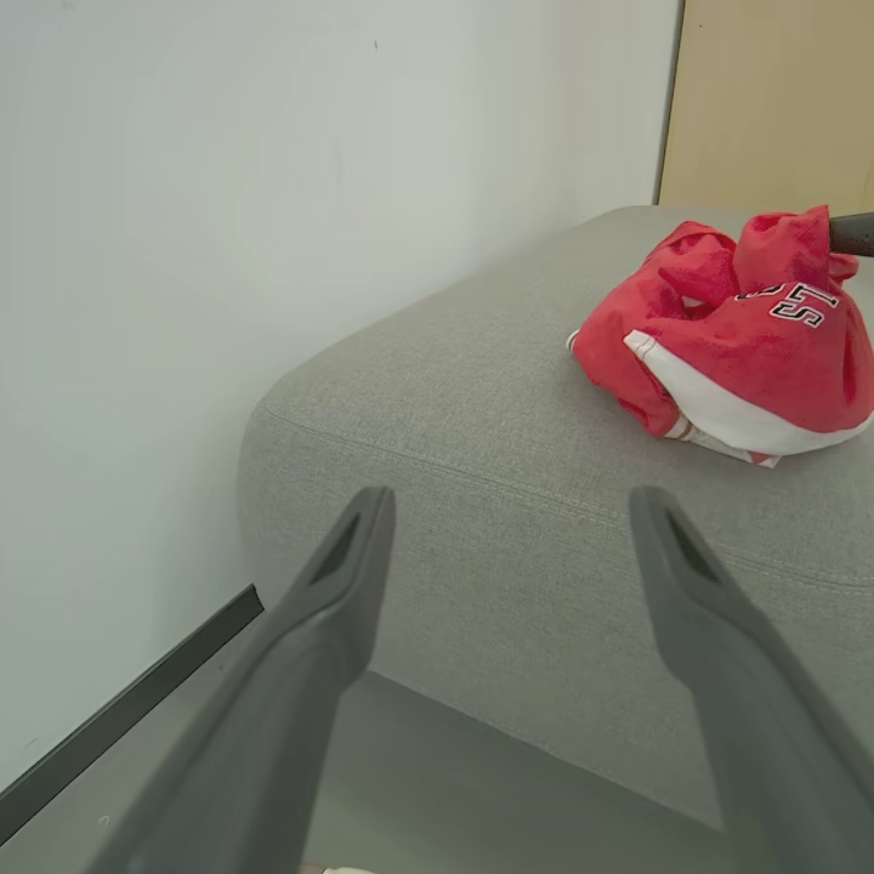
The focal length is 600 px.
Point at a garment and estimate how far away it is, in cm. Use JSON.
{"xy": [721, 341], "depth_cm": 32.4}
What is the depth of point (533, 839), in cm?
50.6
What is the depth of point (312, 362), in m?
0.532
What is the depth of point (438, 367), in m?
0.485
